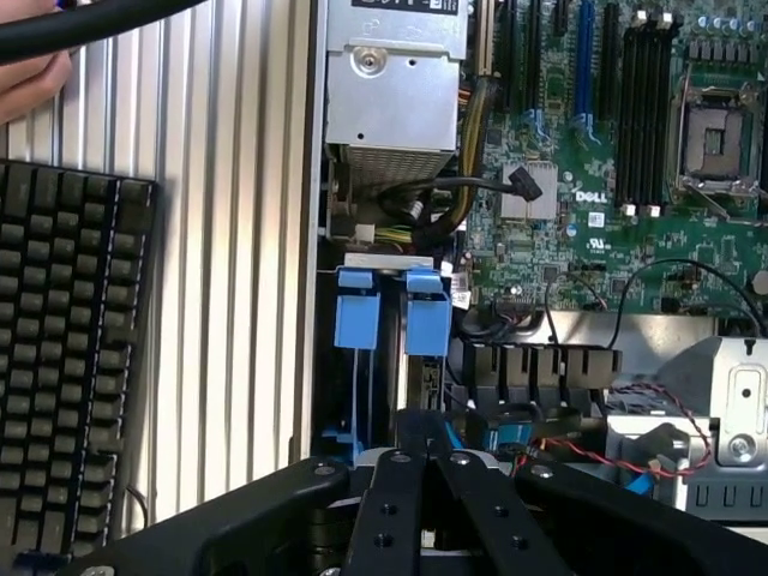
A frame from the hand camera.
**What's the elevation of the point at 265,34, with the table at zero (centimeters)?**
About 0 cm

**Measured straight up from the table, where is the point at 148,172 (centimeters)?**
About 0 cm

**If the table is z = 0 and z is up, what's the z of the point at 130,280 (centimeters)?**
About 3 cm

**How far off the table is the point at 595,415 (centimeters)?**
About 9 cm

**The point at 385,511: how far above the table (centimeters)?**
About 30 cm

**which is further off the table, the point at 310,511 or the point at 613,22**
The point at 310,511

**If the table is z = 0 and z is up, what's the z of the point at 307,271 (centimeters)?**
About 17 cm

